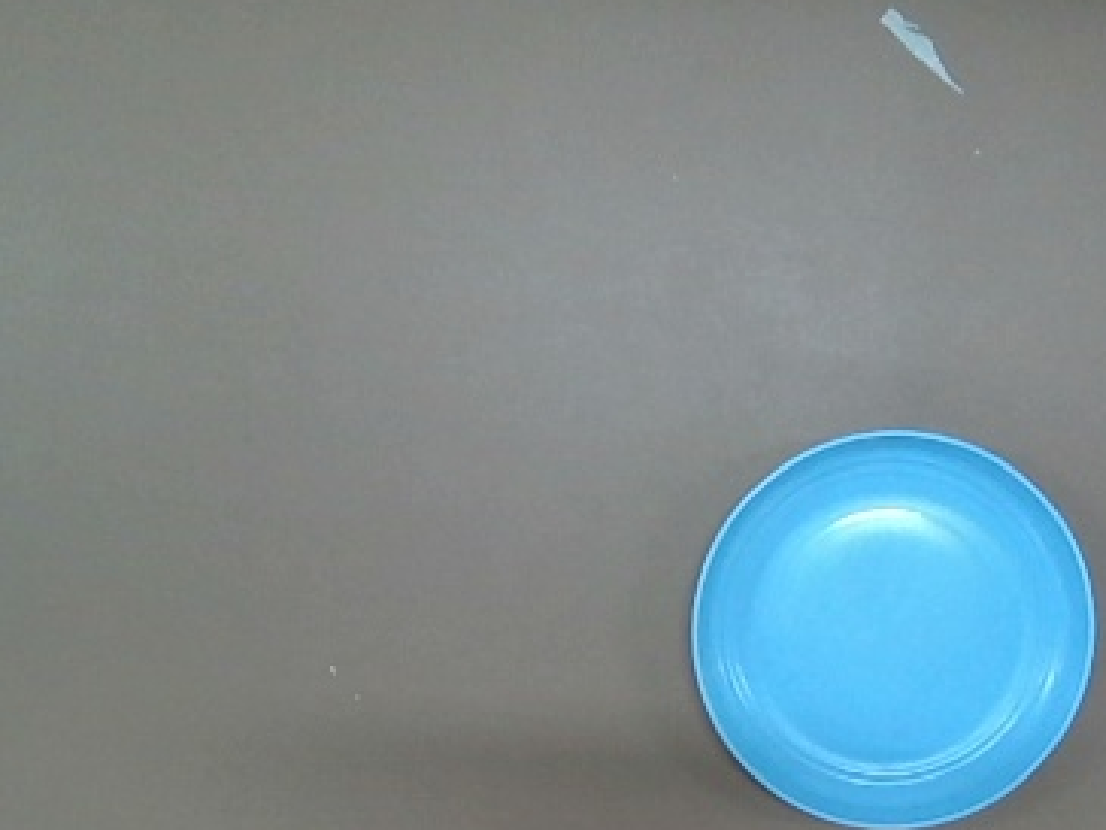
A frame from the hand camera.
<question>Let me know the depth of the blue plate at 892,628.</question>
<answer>59.2 cm</answer>
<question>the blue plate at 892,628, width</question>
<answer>19.7 cm</answer>
